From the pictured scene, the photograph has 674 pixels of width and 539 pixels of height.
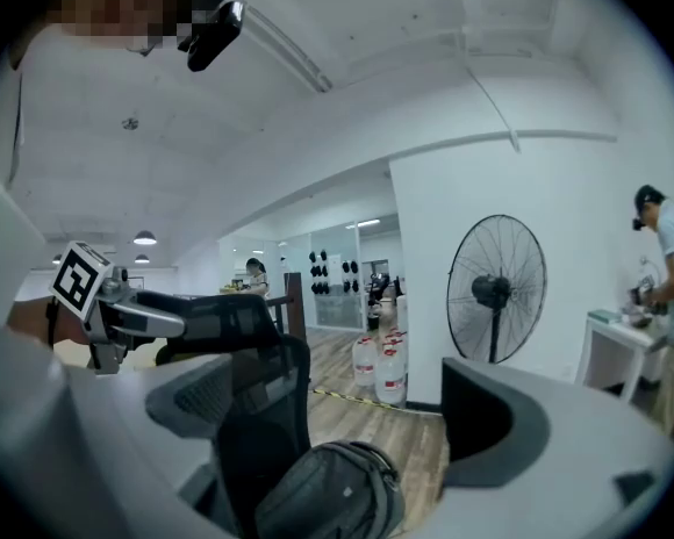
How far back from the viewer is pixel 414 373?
4.135ft

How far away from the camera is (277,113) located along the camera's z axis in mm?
2003

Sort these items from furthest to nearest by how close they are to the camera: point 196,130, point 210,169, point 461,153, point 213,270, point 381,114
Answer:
1. point 213,270
2. point 210,169
3. point 196,130
4. point 381,114
5. point 461,153

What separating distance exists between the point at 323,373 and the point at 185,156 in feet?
14.383

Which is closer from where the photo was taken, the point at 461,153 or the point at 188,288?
the point at 461,153

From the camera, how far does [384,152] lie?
1320mm

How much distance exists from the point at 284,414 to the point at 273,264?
4.639 meters

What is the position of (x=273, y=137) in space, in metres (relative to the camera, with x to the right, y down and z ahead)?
(-0.873, -1.846, 2.029)

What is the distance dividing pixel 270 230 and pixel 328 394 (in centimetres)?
433.0

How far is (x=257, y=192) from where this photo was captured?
218.3 centimetres

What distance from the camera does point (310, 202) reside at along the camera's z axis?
162.47 inches

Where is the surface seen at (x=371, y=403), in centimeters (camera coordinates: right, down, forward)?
(33.1, 127.0, 141.0)

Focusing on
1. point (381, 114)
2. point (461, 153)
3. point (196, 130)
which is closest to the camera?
point (461, 153)

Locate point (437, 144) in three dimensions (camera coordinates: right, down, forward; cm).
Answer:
(79.9, -98.7, 111.3)

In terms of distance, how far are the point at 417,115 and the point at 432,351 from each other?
1.955 metres

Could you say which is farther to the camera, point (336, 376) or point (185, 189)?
point (185, 189)

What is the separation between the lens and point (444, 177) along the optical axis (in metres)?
1.134

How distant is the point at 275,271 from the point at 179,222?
3539 mm

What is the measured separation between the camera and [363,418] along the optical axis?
1219mm

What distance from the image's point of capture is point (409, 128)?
119.7 centimetres

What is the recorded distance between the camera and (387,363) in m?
1.438

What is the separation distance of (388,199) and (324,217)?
151.5 centimetres

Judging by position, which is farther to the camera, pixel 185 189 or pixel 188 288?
pixel 188 288
